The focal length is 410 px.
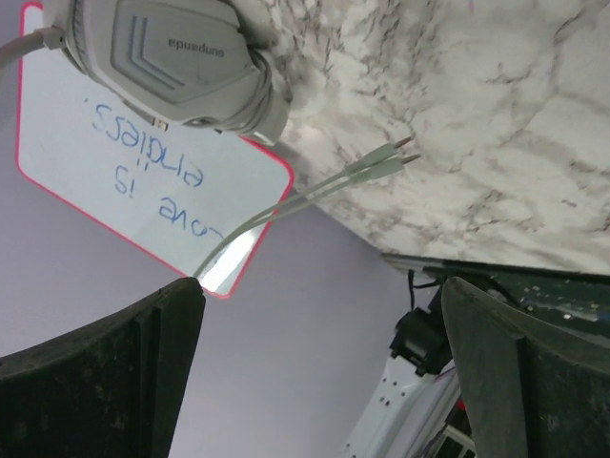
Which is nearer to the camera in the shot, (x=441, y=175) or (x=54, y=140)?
(x=441, y=175)

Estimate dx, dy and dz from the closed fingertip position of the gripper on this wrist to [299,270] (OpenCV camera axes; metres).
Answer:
(-0.016, 0.069, 0.738)

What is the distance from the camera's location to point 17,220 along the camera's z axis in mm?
815

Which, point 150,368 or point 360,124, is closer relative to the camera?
point 150,368

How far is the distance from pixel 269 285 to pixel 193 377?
240mm

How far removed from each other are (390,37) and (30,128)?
25.75 inches

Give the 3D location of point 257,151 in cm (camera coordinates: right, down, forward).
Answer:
(-6.2, -10.4, 55.9)

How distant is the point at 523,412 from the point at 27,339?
3.111 ft

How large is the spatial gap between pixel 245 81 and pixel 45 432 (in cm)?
27.9

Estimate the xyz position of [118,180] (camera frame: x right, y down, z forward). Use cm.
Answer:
(-29.0, -7.5, 66.7)

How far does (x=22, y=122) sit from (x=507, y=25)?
73.0 cm

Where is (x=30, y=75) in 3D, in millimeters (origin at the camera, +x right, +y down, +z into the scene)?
(-394, -220, 620)

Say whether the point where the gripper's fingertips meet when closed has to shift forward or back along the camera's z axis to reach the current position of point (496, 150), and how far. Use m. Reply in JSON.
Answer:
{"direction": "forward", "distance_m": 0.107}

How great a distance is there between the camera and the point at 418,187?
1.308ft

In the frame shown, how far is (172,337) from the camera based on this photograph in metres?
0.124

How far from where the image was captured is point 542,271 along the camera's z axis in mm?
400

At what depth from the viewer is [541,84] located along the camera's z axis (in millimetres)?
184

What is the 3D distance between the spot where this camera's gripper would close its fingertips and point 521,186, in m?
0.198

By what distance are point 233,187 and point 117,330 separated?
1.689 ft

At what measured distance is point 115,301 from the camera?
0.840 metres

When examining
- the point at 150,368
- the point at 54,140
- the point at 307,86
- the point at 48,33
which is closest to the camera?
the point at 150,368

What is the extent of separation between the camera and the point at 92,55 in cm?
27.4

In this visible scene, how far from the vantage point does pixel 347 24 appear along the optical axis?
23.8 centimetres

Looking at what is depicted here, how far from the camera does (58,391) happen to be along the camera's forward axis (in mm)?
76

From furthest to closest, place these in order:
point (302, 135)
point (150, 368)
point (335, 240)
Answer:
point (335, 240) → point (302, 135) → point (150, 368)

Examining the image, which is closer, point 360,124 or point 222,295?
point 360,124

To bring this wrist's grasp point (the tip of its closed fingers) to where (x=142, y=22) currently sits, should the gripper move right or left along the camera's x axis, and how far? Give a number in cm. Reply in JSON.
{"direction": "left", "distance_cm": 10.8}
